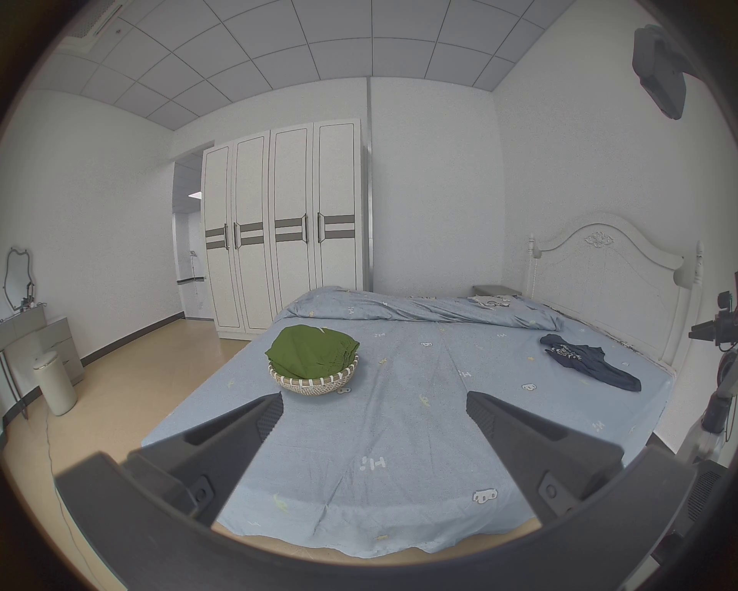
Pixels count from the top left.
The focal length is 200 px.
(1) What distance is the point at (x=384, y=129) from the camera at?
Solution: About 1.76 meters.
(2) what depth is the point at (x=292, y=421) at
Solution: About 0.43 meters.
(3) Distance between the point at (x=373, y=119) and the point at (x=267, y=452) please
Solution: About 2.67 meters.
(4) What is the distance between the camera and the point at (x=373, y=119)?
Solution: About 1.73 meters.
